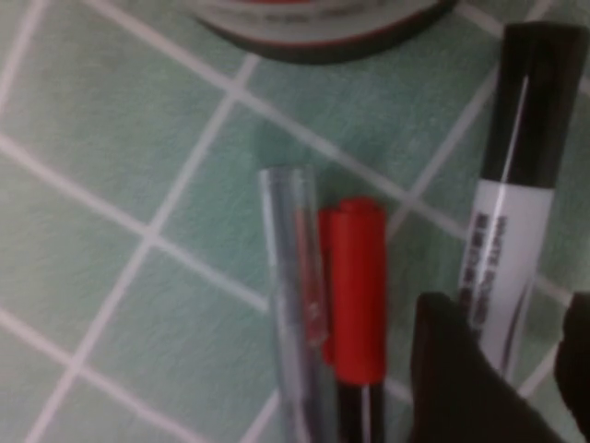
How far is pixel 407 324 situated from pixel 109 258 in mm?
72

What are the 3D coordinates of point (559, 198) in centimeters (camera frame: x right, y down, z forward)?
(5.9, -0.6, 12.2)

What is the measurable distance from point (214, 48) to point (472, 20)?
0.181ft

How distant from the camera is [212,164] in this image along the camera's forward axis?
0.128 metres

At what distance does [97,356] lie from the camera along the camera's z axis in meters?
0.140

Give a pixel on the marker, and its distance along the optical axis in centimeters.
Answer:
[513, 222], 11.2 centimeters

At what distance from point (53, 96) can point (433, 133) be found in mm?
87

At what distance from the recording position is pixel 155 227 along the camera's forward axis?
13.2 cm

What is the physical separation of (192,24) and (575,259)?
0.326 feet

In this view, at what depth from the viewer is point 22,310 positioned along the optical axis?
5.49 inches

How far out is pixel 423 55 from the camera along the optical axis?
0.390 ft

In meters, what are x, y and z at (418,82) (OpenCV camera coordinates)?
(0.028, -0.031, 0.120)

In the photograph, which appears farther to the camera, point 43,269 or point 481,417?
point 43,269

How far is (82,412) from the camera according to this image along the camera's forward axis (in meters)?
0.143

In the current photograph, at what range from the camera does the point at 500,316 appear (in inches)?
4.55

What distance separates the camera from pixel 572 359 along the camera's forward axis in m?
0.112

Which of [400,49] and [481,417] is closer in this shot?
[481,417]
